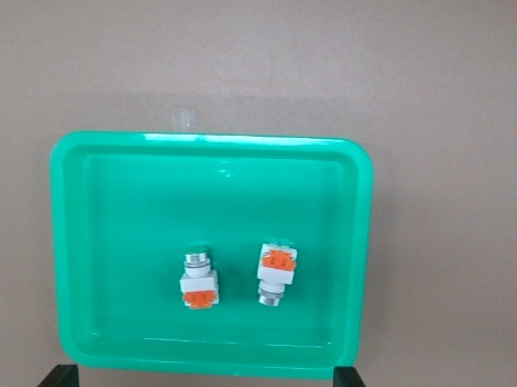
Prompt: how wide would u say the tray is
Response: about 334mm

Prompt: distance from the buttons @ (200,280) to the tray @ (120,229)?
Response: about 110mm

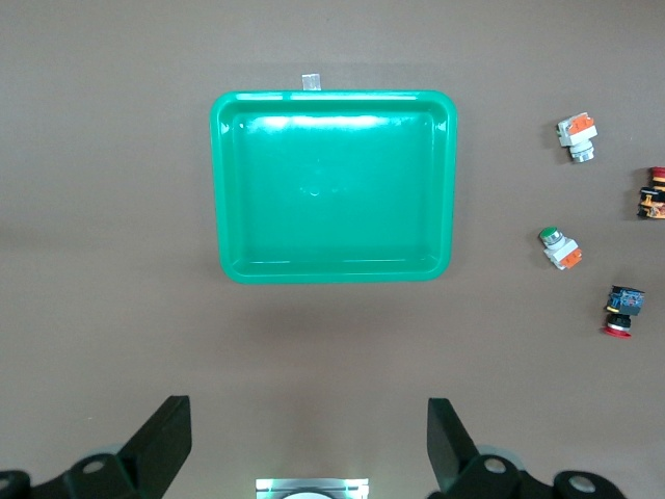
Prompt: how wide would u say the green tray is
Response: about 334mm

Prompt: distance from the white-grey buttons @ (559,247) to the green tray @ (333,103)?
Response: about 396mm

